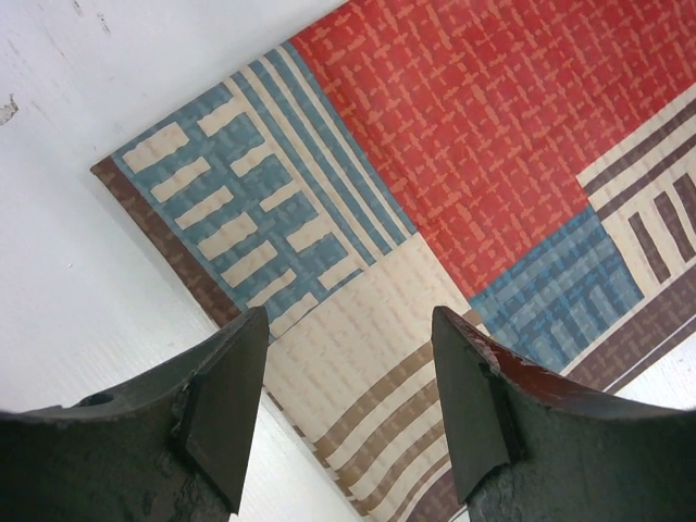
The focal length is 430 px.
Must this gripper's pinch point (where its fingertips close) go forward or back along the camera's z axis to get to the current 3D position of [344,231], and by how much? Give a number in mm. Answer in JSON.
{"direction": "forward", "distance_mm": 90}

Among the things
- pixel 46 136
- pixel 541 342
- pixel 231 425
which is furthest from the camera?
pixel 541 342

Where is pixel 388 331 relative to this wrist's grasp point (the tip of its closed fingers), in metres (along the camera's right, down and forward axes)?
(0.029, 0.018, 0.104)

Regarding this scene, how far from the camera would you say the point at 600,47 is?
0.848ft

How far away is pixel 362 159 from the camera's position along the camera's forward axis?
9.29 inches

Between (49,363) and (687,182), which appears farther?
(687,182)

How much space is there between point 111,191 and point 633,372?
1.130ft

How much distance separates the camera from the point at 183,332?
0.231 m

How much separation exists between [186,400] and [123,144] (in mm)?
177

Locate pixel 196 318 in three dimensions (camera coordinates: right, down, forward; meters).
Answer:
(-0.078, 0.026, 0.230)

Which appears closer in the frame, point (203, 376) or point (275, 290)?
point (203, 376)

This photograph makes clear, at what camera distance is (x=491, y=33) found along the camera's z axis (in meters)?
0.243

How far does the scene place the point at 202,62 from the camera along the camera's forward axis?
215 millimetres

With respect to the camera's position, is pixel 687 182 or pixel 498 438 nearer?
pixel 498 438

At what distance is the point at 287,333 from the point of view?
0.779 feet

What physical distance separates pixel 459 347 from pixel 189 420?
0.065 meters

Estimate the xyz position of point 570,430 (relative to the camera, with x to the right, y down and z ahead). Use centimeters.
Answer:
(3.0, 2.1, 5.5)

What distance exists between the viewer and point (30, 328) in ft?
0.718

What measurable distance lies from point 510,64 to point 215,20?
16.6 centimetres

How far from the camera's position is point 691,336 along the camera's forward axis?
0.303m

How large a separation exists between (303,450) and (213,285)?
4.34 inches

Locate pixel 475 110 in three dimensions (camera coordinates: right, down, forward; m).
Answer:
(0.078, -0.092, 0.247)

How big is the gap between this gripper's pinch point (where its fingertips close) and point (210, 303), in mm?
102

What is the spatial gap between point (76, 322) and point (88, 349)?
0.051ft

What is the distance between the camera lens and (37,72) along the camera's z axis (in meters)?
0.203

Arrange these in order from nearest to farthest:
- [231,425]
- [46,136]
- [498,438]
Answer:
[498,438] → [231,425] → [46,136]

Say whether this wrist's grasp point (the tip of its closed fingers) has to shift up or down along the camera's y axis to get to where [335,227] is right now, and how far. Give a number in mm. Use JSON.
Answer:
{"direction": "up", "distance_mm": 41}
